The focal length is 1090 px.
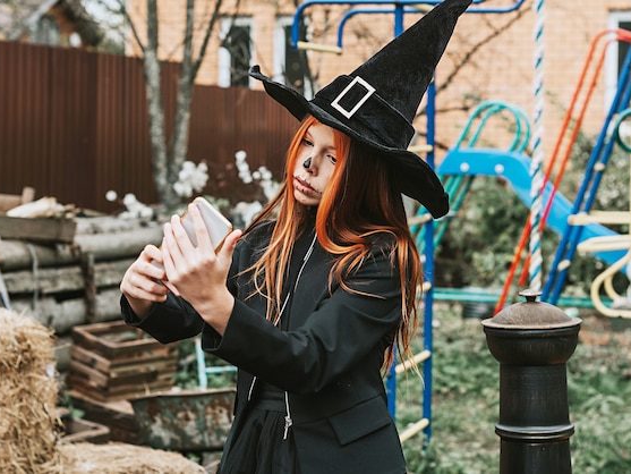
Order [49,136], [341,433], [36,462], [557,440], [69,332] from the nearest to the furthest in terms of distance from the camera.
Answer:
[341,433] → [557,440] → [36,462] → [69,332] → [49,136]

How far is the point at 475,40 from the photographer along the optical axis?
12853 mm

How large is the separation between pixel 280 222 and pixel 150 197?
28.4 feet

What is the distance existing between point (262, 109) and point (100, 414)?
7324 mm

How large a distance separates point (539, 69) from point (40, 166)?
6.09m

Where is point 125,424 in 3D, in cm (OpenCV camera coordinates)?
(-107, 106, 617)

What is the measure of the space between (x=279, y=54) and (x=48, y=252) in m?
7.19

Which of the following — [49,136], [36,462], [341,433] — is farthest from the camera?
[49,136]

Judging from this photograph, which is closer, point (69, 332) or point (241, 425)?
point (241, 425)

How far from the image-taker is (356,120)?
247cm

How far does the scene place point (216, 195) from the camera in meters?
9.95

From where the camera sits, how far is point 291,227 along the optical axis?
8.57 ft

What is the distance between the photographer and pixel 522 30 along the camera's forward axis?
13.4 metres

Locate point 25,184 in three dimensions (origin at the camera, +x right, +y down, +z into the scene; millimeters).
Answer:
(-2513, -456, 9455)

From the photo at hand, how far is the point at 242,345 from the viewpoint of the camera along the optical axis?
2.14 metres

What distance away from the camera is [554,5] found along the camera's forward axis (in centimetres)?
1101

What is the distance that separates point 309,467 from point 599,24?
11.8 metres

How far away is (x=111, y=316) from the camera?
7.43 m

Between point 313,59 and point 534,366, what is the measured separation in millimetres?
9383

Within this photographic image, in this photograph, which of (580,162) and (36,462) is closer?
(36,462)

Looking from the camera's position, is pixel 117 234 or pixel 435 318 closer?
pixel 117 234

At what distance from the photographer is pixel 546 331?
3.40 meters

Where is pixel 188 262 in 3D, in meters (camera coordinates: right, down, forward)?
(-0.24, 0.05, 2.04)
